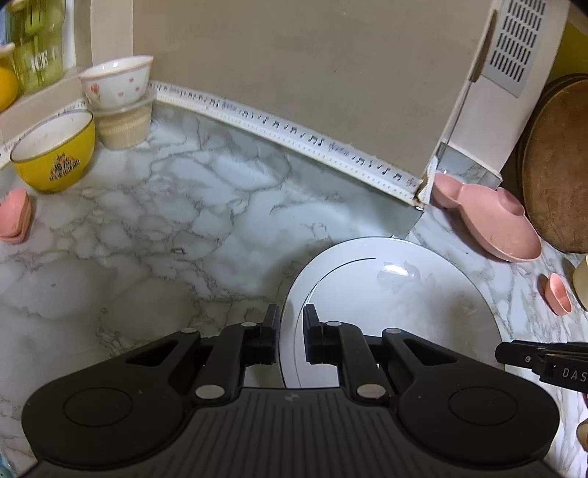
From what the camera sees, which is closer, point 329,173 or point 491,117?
point 329,173

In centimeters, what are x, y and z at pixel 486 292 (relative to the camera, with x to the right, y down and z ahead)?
(23.4, 5.8, 26.6)

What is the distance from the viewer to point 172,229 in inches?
9.95

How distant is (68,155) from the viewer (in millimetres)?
222

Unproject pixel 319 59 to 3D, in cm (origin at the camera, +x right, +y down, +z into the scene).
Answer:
(2.7, -17.8, 22.1)

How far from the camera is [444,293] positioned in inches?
8.53

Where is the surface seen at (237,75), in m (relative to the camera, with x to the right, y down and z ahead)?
(-0.062, -0.198, 0.276)

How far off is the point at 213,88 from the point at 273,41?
11.3cm

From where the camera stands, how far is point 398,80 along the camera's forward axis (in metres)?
0.198

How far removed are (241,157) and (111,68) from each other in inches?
10.23

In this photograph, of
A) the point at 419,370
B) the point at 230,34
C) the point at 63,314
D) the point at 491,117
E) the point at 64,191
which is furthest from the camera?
the point at 491,117

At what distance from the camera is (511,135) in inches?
12.77

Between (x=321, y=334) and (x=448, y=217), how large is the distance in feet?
1.070

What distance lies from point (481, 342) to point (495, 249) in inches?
6.42

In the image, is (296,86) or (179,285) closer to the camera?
(179,285)

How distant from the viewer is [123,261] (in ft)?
0.719

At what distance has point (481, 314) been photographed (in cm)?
19.3

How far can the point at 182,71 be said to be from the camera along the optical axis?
307mm

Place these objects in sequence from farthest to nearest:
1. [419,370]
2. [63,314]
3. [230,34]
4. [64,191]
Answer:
[64,191], [230,34], [63,314], [419,370]

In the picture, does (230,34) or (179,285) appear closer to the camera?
(179,285)

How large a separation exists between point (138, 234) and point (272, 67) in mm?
221

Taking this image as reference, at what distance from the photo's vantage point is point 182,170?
315 mm

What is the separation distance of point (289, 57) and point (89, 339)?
317 mm
